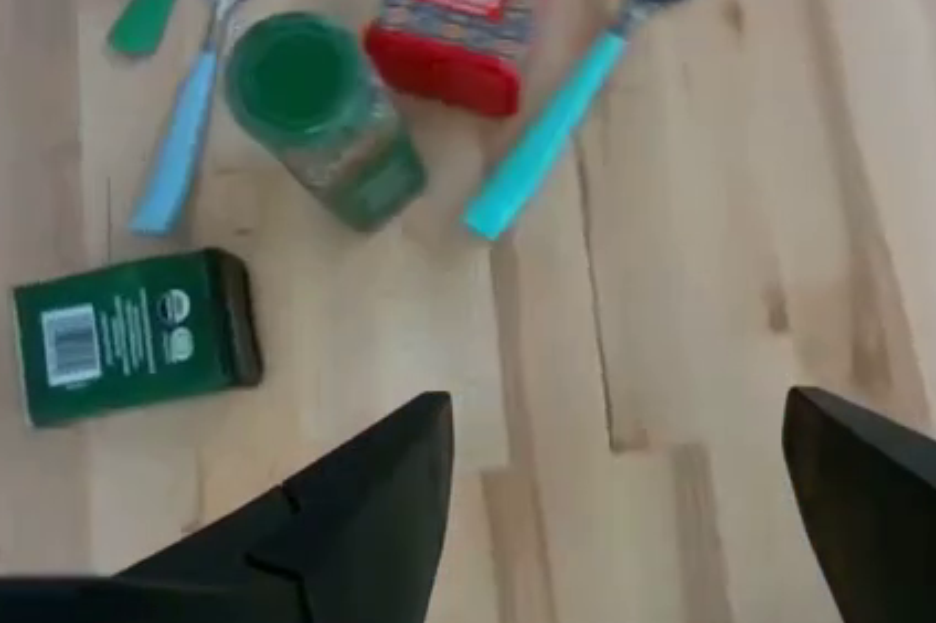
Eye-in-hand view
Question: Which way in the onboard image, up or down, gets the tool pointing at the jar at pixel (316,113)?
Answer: up

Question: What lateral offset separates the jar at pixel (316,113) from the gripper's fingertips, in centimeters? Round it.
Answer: left 9

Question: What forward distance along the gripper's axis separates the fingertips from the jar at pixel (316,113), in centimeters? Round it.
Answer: 13

